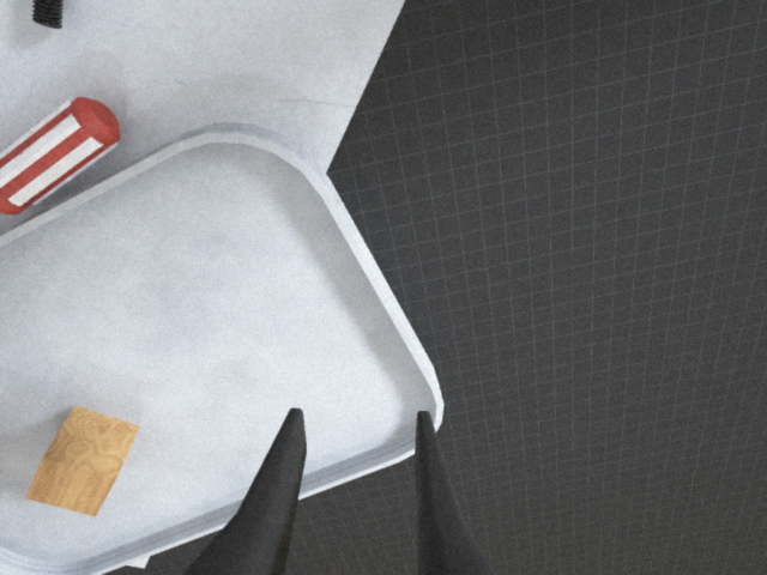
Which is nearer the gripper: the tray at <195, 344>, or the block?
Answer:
tray
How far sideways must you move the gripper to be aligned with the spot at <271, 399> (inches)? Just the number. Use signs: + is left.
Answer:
+2.0
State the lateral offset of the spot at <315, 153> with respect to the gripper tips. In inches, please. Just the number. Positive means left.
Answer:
+0.9
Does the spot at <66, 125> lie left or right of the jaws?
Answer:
left
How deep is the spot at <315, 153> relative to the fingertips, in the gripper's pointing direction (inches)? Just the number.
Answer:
3.8
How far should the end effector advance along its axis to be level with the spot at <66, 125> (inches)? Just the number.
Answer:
2.8
